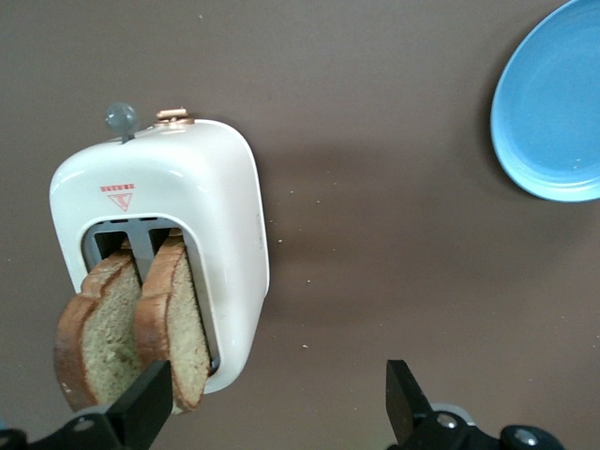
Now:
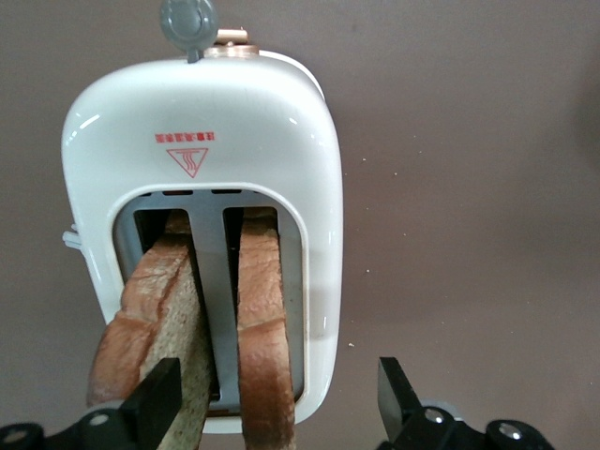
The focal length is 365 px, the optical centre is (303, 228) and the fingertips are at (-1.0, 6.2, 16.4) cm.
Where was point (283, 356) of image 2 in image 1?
[161, 311]
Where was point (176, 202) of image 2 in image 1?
[119, 227]
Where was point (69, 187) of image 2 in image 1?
[54, 221]
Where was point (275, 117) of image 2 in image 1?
[169, 174]
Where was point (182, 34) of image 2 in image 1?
[116, 127]
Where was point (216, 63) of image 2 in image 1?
[137, 142]
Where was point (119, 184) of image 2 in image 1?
[82, 217]
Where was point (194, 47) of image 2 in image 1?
[125, 134]
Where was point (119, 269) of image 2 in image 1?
[87, 271]
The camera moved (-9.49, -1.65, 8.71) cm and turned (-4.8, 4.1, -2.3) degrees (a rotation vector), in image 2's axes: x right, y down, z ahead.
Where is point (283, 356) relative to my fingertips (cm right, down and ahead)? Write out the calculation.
In image 1: (161, 311)
Lens distortion: small
With the camera's turn undone = (161, 311) rotated by (4.8, -4.1, 2.3) degrees = (130, 275)
Parallax in x = 130 - 283 = -153 px
Pixels from centre = 130 - 303 = -173 px
Depth = (focal length × move right - pixels from centre × move ahead) / parallax = (365 × (-9.49) - (-173) × 8.71) / (-153) = (-3463.85 - (-1506.83)) / (-153) = -1957.02 / (-153) = 12.8 cm
Right of the camera = (x - centre x) × depth / focal length = (283 - 303) × 12.8 / 365 = -0.7 cm
Down from the camera = (y - centre y) × depth / focal length = (356 - 228) × 12.8 / 365 = 4.5 cm
Offset = (right, down, depth) - fingertips = (-0.7, 4.5, 12.8) - (-1.0, 6.2, 16.4) = (0.3, -1.7, -3.6) cm
Would the fingertips close on that exact spot? no
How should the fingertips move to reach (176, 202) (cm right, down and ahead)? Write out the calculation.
In image 1: (119, 227)
Lens distortion: small
With the camera's turn undone = (119, 227) rotated by (4.8, -4.1, 2.3) degrees = (85, 187)
Parallax in x = 85 - 176 = -91 px
Pixels from centre = 85 - 303 = -218 px
Depth = (focal length × move right - pixels from centre × move ahead) / parallax = (365 × (-9.49) - (-218) × 8.71) / (-91) = (-3463.85 - (-1898.78)) / (-91) = -1565.07 / (-91) = 17.2 cm
Right of the camera = (x - centre x) × depth / focal length = (176 - 303) × 17.2 / 365 = -6.0 cm
Down from the camera = (y - centre y) × depth / focal length = (202 - 228) × 17.2 / 365 = -1.2 cm
Offset = (right, down, depth) - fingertips = (-6.0, -1.2, 17.2) - (-1.0, 6.2, 16.4) = (-5.0, -7.4, 0.8) cm
Would the fingertips close on that exact spot? no
